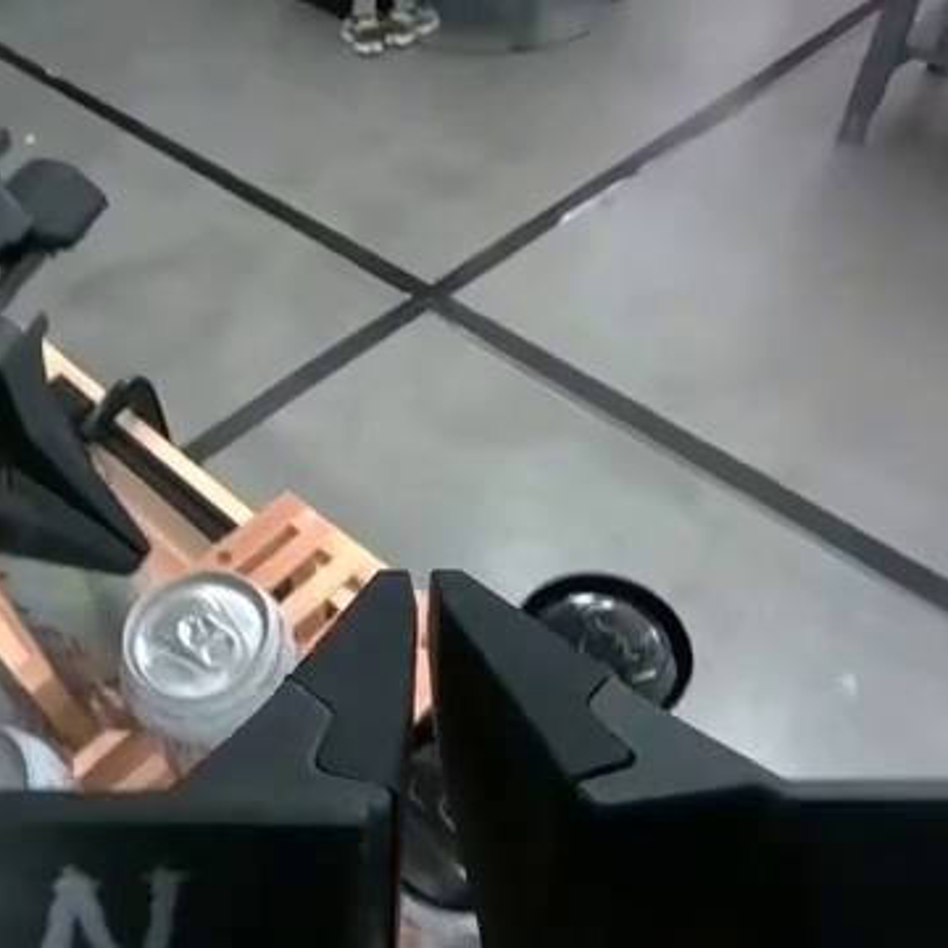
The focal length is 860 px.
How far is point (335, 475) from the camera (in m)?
1.832
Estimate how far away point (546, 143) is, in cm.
266.0
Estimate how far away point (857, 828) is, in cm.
3.6
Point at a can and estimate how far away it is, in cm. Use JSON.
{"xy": [209, 643], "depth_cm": 30.8}
